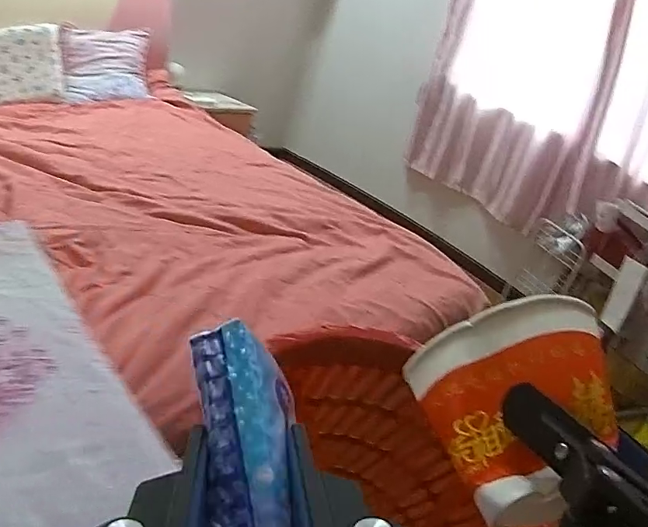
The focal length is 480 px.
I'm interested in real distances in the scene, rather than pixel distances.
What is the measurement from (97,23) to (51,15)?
0.768ft

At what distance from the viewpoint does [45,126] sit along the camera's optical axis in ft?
4.805

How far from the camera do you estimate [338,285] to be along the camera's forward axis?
0.994m

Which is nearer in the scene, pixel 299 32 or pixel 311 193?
pixel 311 193

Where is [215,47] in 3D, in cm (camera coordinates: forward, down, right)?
(251.5, -126.7, -57.5)

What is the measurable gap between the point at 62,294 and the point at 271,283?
1.941ft

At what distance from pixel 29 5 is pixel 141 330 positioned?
1833 millimetres

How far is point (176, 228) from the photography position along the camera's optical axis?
3.411 ft

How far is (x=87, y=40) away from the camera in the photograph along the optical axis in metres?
1.825

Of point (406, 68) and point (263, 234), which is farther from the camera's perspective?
point (406, 68)

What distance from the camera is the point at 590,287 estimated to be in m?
1.834

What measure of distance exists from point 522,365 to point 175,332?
627 millimetres

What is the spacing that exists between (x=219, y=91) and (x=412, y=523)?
270.2 centimetres

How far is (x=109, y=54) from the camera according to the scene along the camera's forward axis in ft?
6.269

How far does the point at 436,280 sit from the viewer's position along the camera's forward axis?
3.842 ft

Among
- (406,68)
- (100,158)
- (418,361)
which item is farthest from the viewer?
(406,68)

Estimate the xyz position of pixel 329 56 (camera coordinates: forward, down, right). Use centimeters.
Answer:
(292.8, -135.6, 7.1)

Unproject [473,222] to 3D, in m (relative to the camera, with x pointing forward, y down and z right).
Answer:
(2.513, -0.235, 0.815)

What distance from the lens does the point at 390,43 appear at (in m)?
2.636

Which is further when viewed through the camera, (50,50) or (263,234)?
(50,50)

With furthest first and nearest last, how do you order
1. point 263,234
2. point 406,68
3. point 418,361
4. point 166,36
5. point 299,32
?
point 299,32, point 406,68, point 166,36, point 263,234, point 418,361

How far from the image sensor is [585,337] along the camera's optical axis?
176mm

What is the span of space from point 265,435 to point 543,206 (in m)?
2.316
